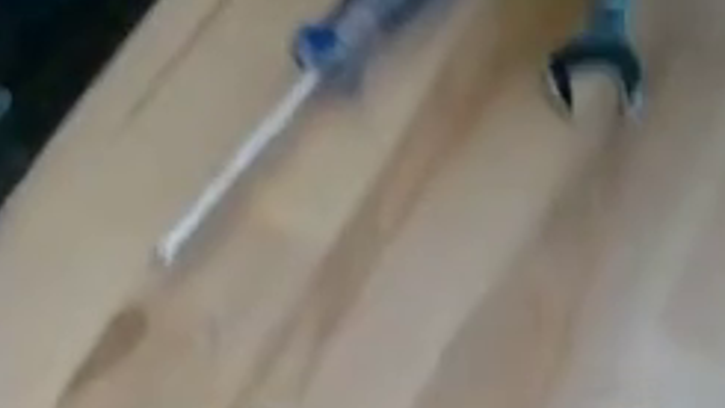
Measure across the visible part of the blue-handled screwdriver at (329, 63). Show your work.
Actual size ≈ 2.4 cm
Endpoints: (297, 34), (354, 85)
Size in the image = √((354 − 297)² + (85 − 34)²) = 76 px
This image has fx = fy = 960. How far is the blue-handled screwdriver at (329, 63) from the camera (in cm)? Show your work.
Distance = focal length × actual size ÷ size in the image = 960 × 2.4 ÷ 76 = 30.3 cm
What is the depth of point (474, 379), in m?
0.253
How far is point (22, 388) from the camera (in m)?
0.265
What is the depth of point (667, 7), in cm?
29.5
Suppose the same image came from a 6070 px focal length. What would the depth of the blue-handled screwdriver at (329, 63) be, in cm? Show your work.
Distance = focal length × actual size ÷ size in the image = 6070 × 2.4 ÷ 76 = 191.7 cm
